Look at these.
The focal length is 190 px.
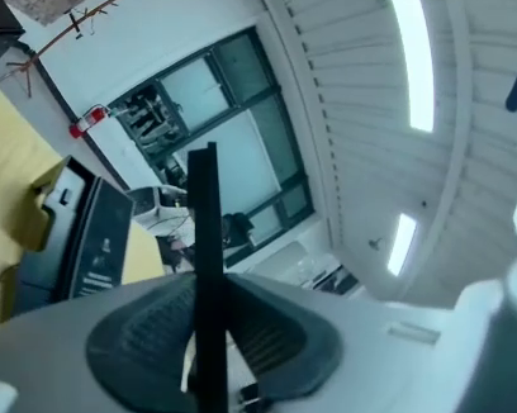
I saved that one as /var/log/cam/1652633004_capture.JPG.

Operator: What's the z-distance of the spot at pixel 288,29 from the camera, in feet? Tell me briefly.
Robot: It's 5.8 ft away.
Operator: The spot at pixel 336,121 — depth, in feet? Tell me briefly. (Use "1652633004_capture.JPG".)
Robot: Somewhere near 7.9 ft.
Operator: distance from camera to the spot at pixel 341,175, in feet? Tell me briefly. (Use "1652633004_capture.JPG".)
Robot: It's 10.0 ft away.
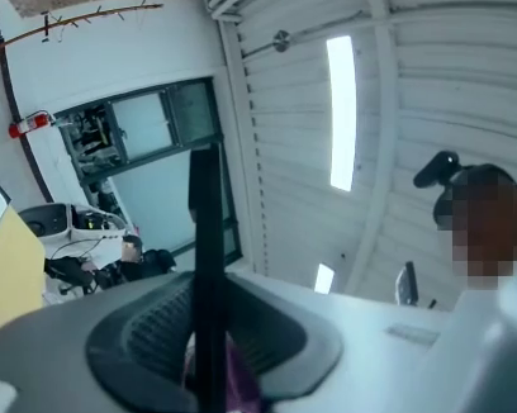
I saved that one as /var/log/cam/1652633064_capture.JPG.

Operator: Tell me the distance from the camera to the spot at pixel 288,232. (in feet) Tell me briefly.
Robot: Roughly 9.8 ft from the viewpoint.
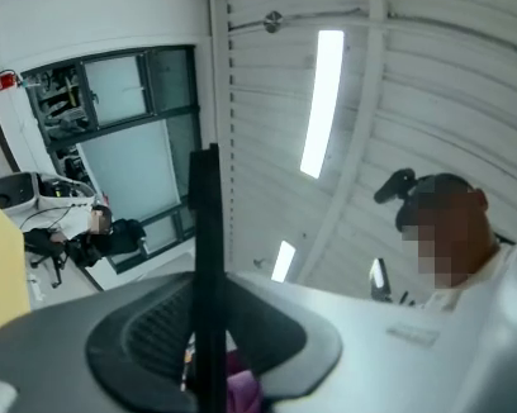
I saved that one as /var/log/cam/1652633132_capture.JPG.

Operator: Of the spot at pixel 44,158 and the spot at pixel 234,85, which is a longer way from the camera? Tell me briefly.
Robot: The spot at pixel 234,85 is deeper.
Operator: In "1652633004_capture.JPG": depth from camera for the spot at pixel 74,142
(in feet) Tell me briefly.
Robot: It's about 3.8 ft away.
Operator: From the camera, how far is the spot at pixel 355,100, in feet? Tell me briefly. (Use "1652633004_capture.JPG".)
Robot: The camera is 6.4 ft from the spot at pixel 355,100.
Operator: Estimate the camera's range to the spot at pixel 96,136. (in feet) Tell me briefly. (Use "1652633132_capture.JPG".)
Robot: Maybe 5.1 ft.
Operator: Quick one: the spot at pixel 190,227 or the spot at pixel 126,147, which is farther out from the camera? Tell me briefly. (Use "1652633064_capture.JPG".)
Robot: The spot at pixel 190,227, by depth.
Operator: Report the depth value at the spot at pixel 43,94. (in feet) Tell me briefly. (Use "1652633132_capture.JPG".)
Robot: Depth: 3.0 ft.
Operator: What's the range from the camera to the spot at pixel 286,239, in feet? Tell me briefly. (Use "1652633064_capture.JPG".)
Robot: Looks like 10.1 ft.
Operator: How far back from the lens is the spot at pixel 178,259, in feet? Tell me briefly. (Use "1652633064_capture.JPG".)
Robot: It's 9.8 ft away.
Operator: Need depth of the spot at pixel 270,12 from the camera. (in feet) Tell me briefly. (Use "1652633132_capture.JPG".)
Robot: 3.6 ft from the camera.
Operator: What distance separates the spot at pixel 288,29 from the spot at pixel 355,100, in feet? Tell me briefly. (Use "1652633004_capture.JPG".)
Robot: About 3.7 ft, straight-line.
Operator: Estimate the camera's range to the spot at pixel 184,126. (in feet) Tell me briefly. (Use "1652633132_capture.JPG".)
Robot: 8.1 ft, roughly.
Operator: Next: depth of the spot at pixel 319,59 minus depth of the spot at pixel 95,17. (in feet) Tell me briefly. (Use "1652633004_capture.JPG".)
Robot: 3.5 ft farther.
